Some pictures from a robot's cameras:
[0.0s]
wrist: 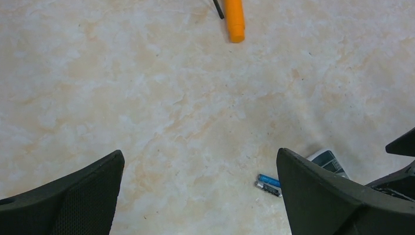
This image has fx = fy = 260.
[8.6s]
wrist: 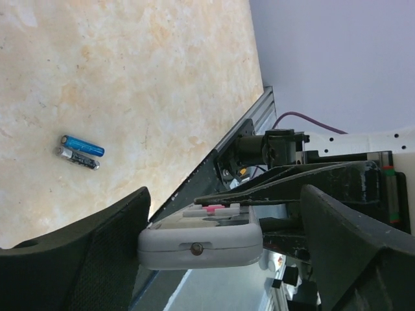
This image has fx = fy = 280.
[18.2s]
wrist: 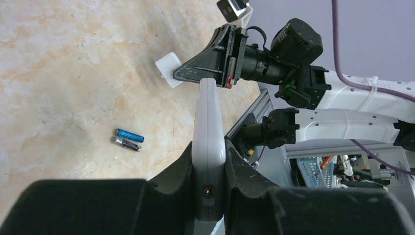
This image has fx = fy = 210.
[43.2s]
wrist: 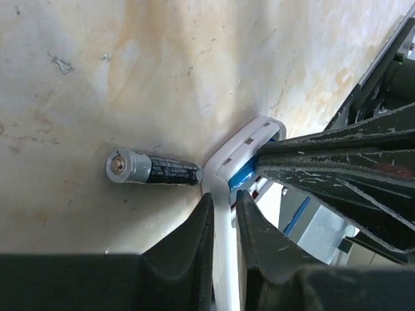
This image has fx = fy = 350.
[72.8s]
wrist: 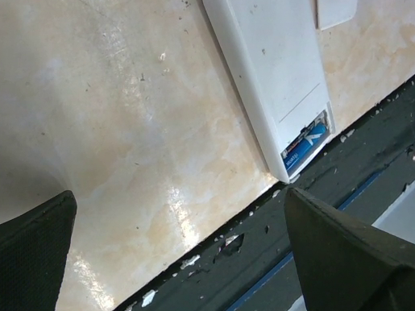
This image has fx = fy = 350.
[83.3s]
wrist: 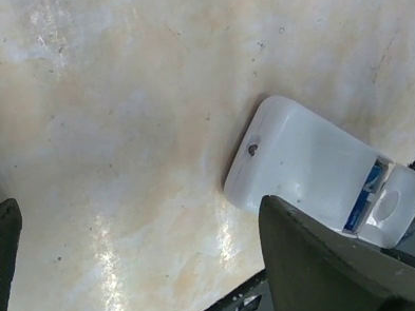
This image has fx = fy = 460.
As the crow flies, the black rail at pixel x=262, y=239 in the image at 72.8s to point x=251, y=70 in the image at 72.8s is 13 cm.
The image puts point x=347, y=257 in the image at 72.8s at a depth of 10 cm.
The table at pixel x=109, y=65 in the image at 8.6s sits 31 cm from the camera.
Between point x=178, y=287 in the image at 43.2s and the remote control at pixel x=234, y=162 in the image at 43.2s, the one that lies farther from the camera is the remote control at pixel x=234, y=162 in the image at 43.2s.
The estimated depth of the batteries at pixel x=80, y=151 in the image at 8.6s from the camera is 28 cm.
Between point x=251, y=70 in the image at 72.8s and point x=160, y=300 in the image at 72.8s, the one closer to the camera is point x=251, y=70 in the image at 72.8s.
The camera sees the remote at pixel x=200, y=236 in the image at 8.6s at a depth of 11 cm.
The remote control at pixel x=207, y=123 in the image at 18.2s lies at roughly 12 cm from the camera.
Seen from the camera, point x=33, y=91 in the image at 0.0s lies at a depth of 38 cm.
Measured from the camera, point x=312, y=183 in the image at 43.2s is 15 cm away.
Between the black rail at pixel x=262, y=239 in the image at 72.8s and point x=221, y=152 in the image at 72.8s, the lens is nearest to point x=221, y=152 in the image at 72.8s.
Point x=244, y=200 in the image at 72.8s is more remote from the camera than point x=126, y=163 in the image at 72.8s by 6 cm.
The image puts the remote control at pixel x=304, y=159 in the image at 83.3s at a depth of 22 cm.
